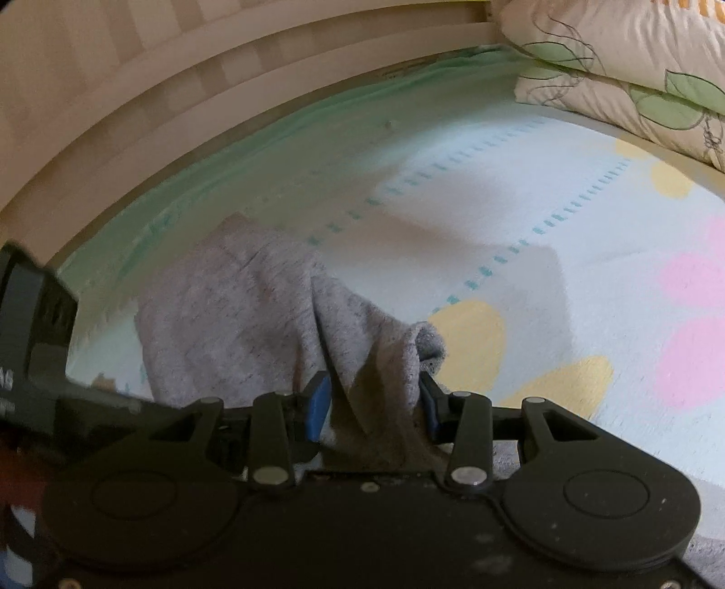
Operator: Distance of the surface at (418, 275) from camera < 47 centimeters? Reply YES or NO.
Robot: YES
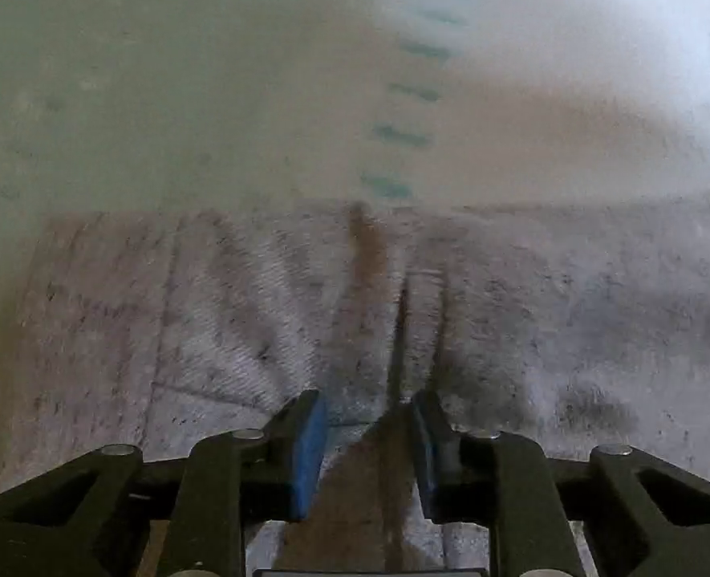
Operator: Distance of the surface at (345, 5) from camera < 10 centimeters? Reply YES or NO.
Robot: NO
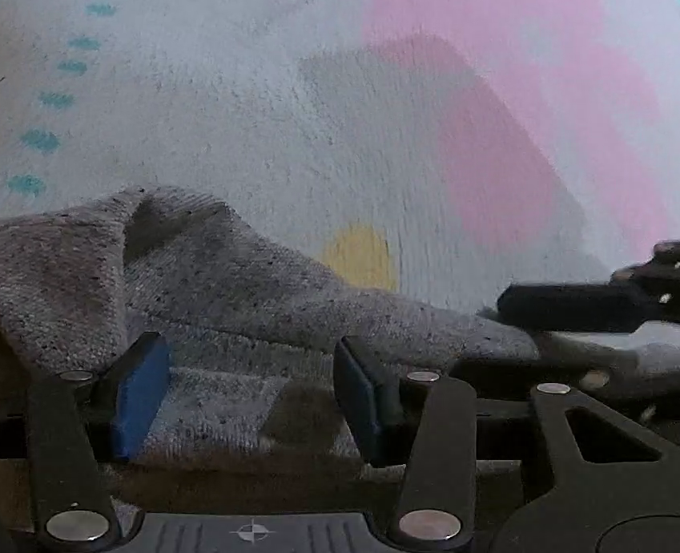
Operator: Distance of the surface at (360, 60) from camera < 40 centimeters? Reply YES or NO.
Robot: YES
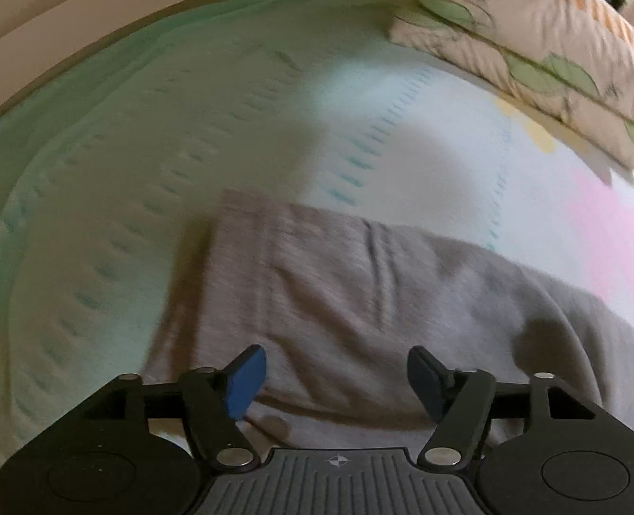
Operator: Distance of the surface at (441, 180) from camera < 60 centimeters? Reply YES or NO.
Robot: YES
